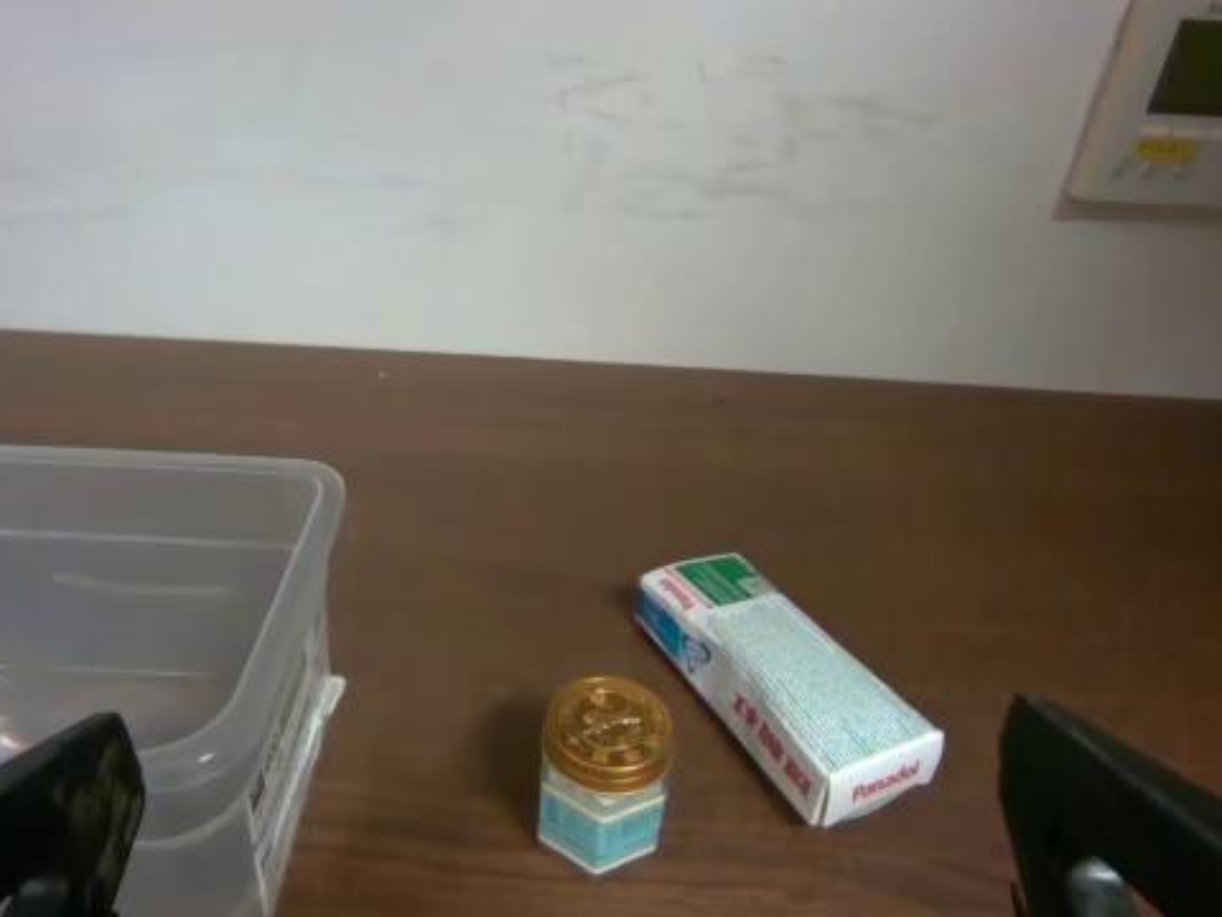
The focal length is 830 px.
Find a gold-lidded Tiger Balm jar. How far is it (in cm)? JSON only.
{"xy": [607, 729], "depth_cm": 25.1}
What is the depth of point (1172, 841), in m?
0.06
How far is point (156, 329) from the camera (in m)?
0.63
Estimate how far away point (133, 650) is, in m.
0.32
